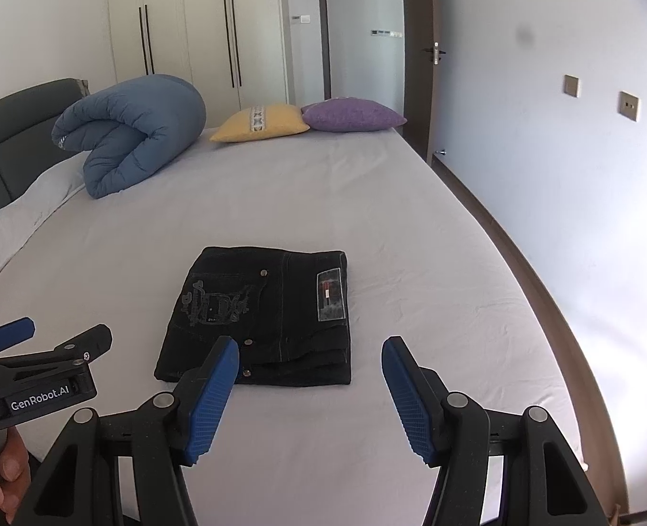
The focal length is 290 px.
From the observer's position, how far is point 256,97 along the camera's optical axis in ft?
7.938

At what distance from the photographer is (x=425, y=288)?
1.782 ft

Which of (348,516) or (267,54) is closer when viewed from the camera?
(348,516)

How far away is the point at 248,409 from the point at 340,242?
41.6 cm

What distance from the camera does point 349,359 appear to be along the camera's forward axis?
41.6 centimetres

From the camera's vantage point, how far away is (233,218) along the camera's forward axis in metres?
0.731

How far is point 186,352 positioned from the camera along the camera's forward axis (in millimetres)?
397

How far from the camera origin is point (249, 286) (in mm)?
507

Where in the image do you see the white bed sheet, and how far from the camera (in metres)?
(413,246), 0.646 metres

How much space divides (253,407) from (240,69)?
2768 millimetres

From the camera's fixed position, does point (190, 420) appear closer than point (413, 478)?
Yes

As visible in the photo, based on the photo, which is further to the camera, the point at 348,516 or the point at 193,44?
the point at 193,44

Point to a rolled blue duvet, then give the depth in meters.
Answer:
(132, 134), 0.850 meters

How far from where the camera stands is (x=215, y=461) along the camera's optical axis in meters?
0.293

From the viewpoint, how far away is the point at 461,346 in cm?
43.7

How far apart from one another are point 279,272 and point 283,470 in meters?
0.342

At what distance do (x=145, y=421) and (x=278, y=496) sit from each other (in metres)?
0.310

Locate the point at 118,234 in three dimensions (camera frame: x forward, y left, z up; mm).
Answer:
(681, 595, 85)

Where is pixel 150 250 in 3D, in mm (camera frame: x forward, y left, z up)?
(627, 432, 34)
